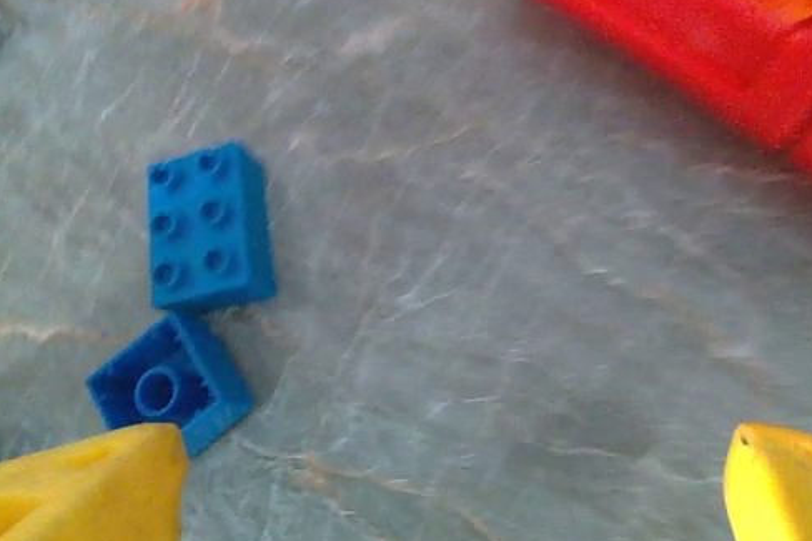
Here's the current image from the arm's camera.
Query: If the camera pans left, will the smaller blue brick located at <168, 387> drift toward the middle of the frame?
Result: Yes.
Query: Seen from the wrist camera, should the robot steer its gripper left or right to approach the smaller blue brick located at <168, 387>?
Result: Left.
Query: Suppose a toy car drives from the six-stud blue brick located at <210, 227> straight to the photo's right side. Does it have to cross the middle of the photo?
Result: Yes.
